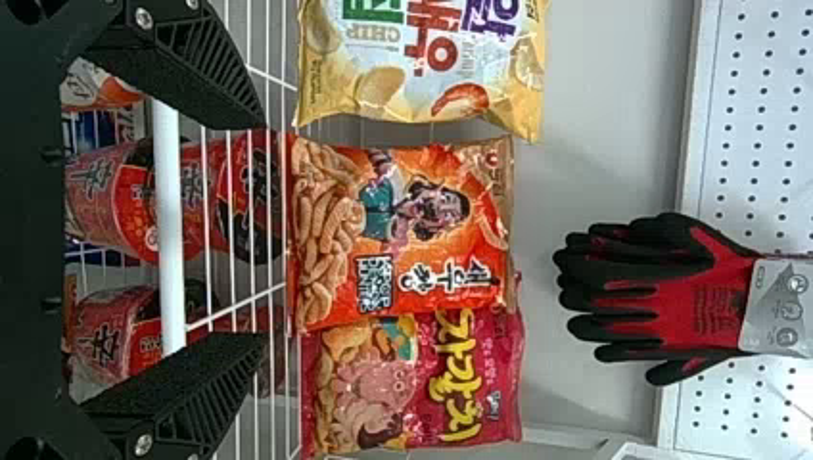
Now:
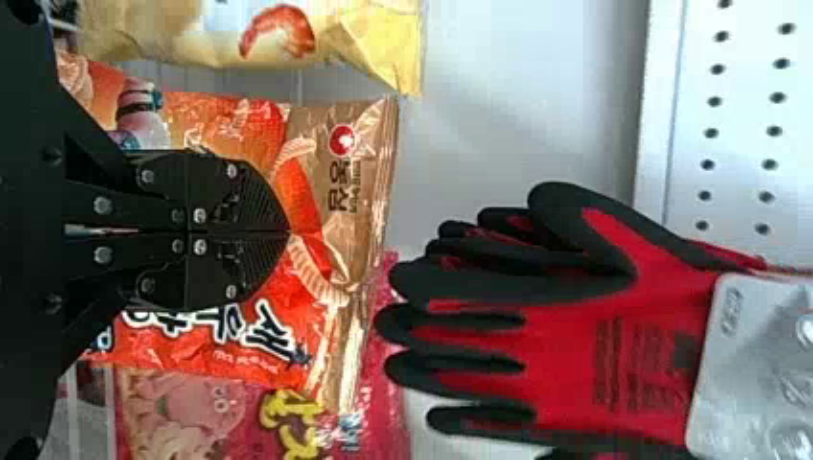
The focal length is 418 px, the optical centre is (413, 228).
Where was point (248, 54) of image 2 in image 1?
[437, 114]
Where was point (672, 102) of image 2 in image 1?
[704, 160]
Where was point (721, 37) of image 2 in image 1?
[730, 125]
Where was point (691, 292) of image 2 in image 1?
[741, 268]
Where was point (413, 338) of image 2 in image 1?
[591, 305]
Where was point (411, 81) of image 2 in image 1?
[537, 136]
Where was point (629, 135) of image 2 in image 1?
[671, 176]
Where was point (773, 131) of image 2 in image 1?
[756, 179]
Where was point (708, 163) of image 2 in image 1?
[723, 195]
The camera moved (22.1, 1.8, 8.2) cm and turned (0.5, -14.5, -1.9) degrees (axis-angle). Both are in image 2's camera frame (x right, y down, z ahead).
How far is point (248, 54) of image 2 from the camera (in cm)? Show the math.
In image 1: (437, 114)
Lens distortion: small
With the camera's turn undone = (437, 114) rotated by (-0.5, 14.5, 1.9) degrees = (551, 115)
Disparity in x = 551 - 248 = 303 px
Pixels from centre = 551 - 413 = 138 px
Depth = (focal length × move right - pixels from centre × move ahead) / disparity = (418 × 22.1 - 138 × 8.2) / 303 = (9237.8 - 1131.6) / 303 = 8106.2 / 303 = 26.8 cm
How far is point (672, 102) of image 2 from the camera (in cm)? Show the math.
In image 1: (704, 160)
Lens distortion: small
With the camera's turn undone = (704, 160) rotated by (-0.5, 14.5, 1.9) degrees = (902, 161)
Disparity in x = 902 - 672 = 230 px
Pixels from centre = 902 - 413 = 489 px
Depth = (focal length × move right - pixels from centre × move ahead) / disparity = (418 × 22.1 - 489 × 8.2) / 230 = (9237.8 - 4009.8) / 230 = 5228 / 230 = 22.7 cm
